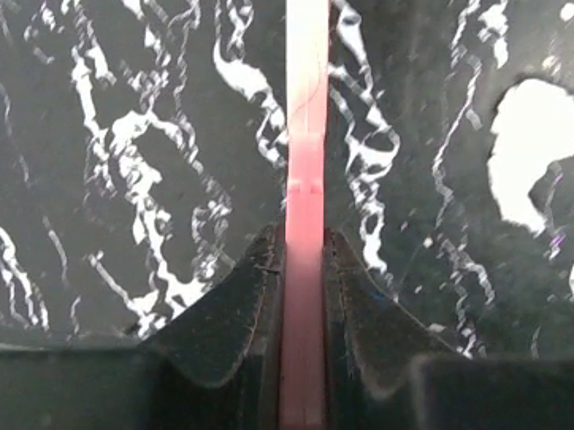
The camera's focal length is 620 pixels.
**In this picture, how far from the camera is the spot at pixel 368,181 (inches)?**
12.7 inches.

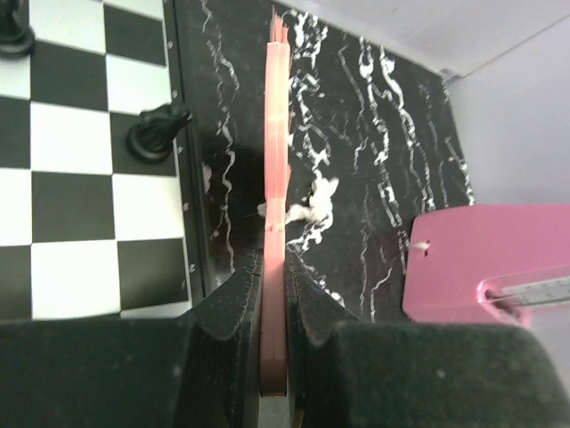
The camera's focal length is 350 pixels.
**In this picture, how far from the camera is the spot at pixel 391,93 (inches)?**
15.3 inches.

